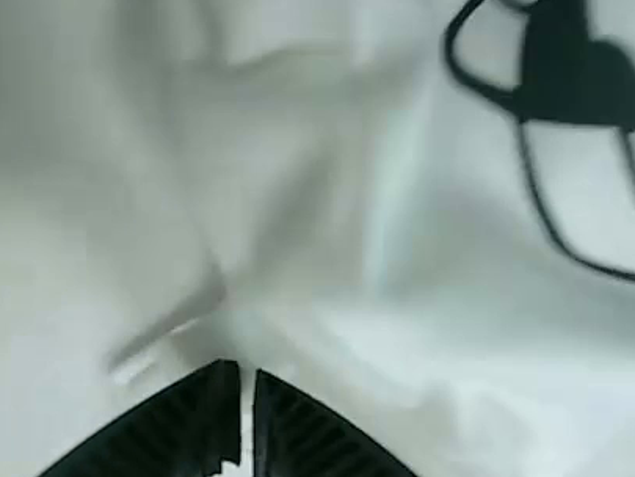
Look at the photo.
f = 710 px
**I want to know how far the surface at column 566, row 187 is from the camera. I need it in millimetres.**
177 mm.

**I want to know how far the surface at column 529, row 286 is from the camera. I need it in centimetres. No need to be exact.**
18 cm.

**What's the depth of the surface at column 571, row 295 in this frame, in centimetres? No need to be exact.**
18 cm.

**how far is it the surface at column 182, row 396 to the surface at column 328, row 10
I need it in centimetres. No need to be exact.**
9 cm.

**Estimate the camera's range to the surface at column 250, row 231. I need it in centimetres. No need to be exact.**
16 cm.

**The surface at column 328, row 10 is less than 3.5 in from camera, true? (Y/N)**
N.

